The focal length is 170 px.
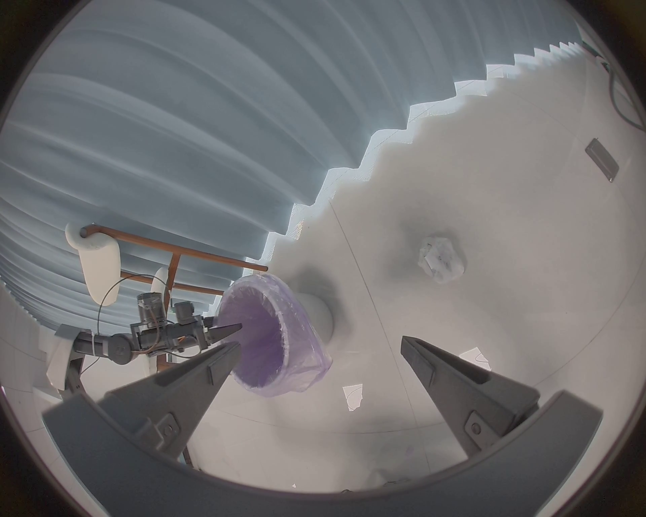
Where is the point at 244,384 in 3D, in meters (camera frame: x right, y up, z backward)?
(-0.151, -0.245, -0.278)

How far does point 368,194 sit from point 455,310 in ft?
1.325

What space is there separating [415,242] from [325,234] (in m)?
0.300

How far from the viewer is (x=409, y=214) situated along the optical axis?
1.371 ft

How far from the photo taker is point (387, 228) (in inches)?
17.83

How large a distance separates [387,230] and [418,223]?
0.275 ft

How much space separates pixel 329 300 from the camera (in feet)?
1.703

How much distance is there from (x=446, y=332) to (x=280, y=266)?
620 mm

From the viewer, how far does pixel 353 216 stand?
1.762 feet

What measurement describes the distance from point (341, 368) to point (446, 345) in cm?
28.0

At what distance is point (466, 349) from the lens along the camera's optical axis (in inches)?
10.33

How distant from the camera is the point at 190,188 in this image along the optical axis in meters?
0.417

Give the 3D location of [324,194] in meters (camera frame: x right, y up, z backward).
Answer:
(0.012, 0.249, -0.651)

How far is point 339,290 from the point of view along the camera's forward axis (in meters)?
0.504

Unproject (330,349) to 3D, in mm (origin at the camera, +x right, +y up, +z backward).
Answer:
(27, -262, -472)

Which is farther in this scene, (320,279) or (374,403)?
(320,279)

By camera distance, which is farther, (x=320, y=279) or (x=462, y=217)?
(x=320, y=279)

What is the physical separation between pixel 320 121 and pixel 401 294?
47.5cm

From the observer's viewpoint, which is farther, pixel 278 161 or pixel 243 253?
pixel 243 253

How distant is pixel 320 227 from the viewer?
62.2cm

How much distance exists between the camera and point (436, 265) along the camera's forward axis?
0.932ft

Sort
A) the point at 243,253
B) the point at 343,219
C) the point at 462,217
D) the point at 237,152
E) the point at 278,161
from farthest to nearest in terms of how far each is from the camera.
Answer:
1. the point at 243,253
2. the point at 343,219
3. the point at 278,161
4. the point at 237,152
5. the point at 462,217

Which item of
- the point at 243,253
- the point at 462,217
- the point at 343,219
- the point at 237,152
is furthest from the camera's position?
the point at 243,253
